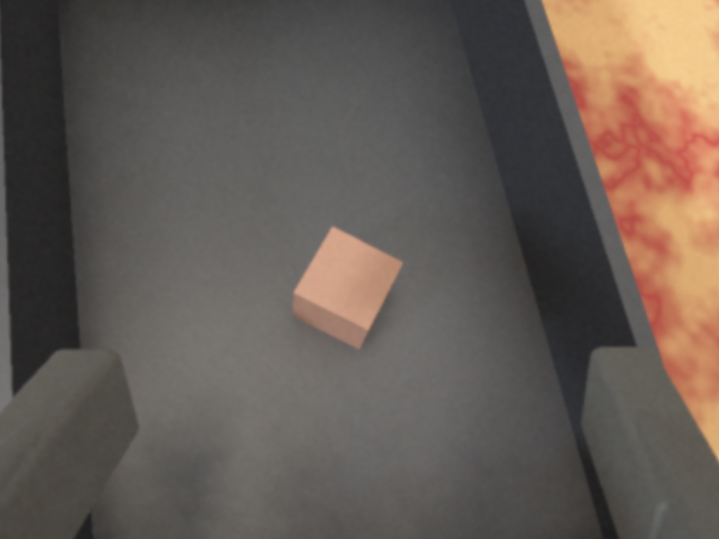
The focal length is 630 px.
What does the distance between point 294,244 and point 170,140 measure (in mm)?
46

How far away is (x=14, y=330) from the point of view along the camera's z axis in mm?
123

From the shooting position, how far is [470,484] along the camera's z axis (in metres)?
0.16

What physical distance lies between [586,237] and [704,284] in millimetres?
74

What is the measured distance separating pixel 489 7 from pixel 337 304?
102 mm

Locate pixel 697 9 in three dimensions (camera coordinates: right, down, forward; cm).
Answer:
(13.3, -10.3, 23.4)

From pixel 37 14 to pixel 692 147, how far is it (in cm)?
20.4

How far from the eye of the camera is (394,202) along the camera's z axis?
0.19 meters

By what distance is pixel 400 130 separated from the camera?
0.20 m

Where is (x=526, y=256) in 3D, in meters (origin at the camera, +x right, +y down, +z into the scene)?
(0.050, -0.004, 0.183)

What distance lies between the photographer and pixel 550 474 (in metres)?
0.16

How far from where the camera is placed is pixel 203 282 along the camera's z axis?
172mm

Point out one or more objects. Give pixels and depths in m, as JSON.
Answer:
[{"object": "tray", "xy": [206, 228], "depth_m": 0.177}, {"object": "block", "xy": [344, 287], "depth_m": 0.154}]

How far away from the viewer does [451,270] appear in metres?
0.18

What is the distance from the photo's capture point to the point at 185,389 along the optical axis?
162 millimetres
